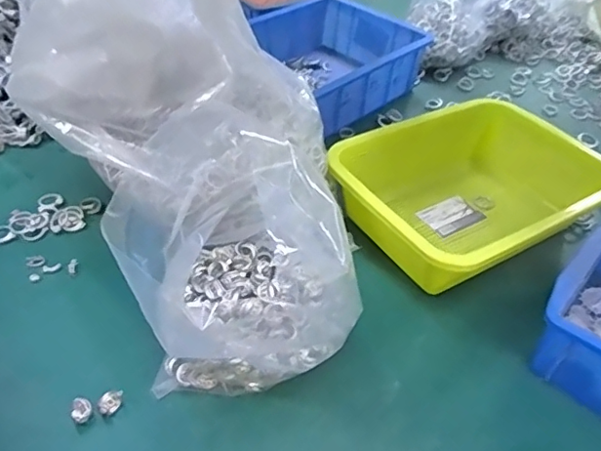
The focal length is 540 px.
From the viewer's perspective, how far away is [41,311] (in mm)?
463

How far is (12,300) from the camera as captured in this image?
0.471 meters

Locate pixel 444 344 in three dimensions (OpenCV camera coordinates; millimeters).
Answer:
(125, 103, 476)

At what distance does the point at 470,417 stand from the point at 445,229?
0.210 m

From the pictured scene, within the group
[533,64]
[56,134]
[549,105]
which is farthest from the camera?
[533,64]

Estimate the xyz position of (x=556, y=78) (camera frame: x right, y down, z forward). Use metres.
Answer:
(0.395, -0.227, 0.845)

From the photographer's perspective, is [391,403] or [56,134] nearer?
[391,403]

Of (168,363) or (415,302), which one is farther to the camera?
(415,302)

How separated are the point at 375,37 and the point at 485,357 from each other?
0.524 meters

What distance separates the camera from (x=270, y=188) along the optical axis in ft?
1.105

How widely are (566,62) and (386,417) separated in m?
0.719

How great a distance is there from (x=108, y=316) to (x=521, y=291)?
1.274 feet

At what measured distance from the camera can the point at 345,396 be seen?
43.1 cm

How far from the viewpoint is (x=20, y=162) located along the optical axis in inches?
23.96

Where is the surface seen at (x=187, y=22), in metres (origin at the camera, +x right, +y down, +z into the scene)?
(-0.079, -0.142, 0.378)

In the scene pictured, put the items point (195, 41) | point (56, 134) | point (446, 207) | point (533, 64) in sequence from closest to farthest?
point (195, 41), point (56, 134), point (446, 207), point (533, 64)

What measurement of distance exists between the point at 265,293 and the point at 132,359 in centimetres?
12.5

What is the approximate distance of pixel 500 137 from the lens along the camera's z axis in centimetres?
62.3

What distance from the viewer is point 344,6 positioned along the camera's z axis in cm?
83.3

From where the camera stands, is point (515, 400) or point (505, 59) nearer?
point (515, 400)

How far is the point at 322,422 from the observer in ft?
1.360

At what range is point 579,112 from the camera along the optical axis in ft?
2.554

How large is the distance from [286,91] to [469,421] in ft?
1.062
